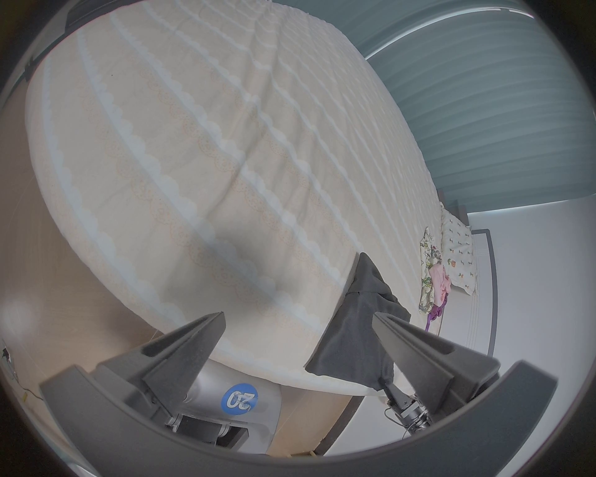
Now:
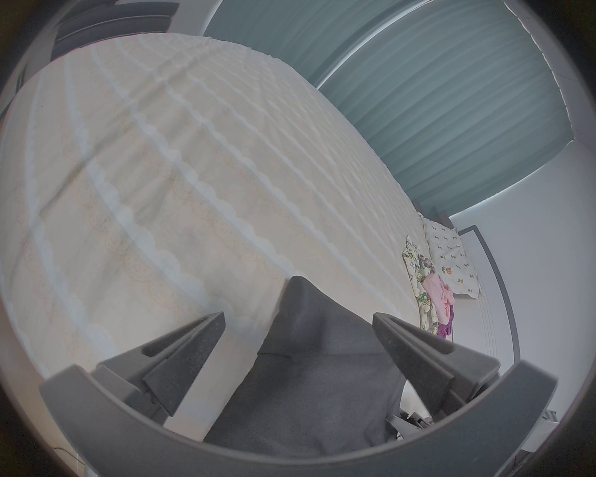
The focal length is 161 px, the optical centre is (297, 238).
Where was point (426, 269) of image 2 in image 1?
[435, 259]
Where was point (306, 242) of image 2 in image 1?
[369, 232]
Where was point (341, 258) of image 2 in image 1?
[384, 244]
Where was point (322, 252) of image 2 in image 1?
[376, 239]
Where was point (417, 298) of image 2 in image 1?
[422, 280]
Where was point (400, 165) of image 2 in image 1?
[435, 153]
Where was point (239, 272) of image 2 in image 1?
[342, 252]
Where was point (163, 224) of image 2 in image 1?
[309, 222]
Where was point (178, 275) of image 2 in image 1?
[318, 255]
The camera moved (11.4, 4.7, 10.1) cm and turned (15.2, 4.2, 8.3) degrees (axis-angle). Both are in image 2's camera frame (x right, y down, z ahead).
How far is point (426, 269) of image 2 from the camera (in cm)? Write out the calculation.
Match in image 1: (435, 259)
Lens distortion: too large to triangulate
Depth by eye ≈ 45.0 cm
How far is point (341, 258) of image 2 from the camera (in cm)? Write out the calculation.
Match in image 1: (384, 244)
Lens distortion: too large to triangulate
Depth by eye ≈ 24.6 cm
